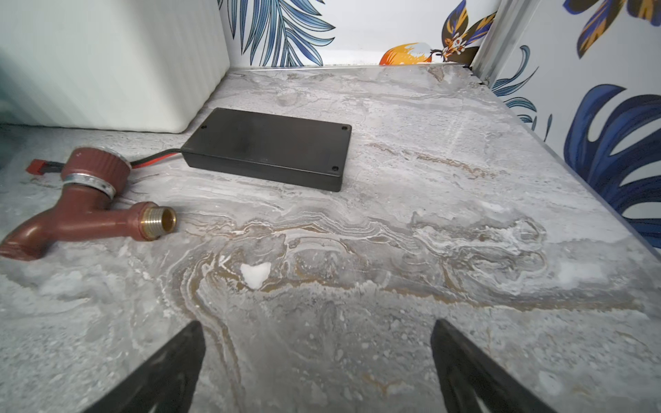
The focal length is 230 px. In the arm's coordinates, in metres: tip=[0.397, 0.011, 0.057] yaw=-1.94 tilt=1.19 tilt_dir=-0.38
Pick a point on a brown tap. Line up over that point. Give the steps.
Brown tap: at (82, 210)
Spot straight below the gripper: (319, 359)
Error right in the image ≈ -0.172 m
Error up in the image ≈ 0.079 m
Image right, in the arm's axes = (cos(yaw), sin(yaw)) = (cos(-1.94), sin(-1.94)) = (-0.361, -0.933)
Image up, in the arm's axes = (-sin(yaw), cos(yaw)) = (0.933, -0.361)
Move = error right · image right + error up · image up = -0.172 · (-0.361, -0.933) + 0.079 · (0.933, -0.361) = (0.136, 0.132) m
Target = tip + move = (0.397, 0.011) + (0.136, 0.132) = (0.533, 0.143) m
Distance to move = √(0.136² + 0.132²) = 0.190 m
Lined up already (within 0.02 m)? 0.190 ≥ 0.02, so no
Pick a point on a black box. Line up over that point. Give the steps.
Black box: at (272, 146)
Spot straight below the gripper: (319, 359)
Error right in the image ≈ -0.045 m
Error up in the image ≈ 0.146 m
Image right, in the arm's axes = (cos(yaw), sin(yaw)) = (cos(-1.94), sin(-1.94)) = (-0.361, -0.933)
Image up, in the arm's axes = (-sin(yaw), cos(yaw)) = (0.933, -0.361)
Move = error right · image right + error up · image up = -0.045 · (-0.361, -0.933) + 0.146 · (0.933, -0.361) = (0.152, -0.011) m
Target = tip + move = (0.397, 0.011) + (0.152, -0.011) = (0.549, 0.000) m
Distance to move = √(0.152² + (-0.011)²) = 0.152 m
Lined up already (within 0.02 m)? 0.152 ≥ 0.02, so no
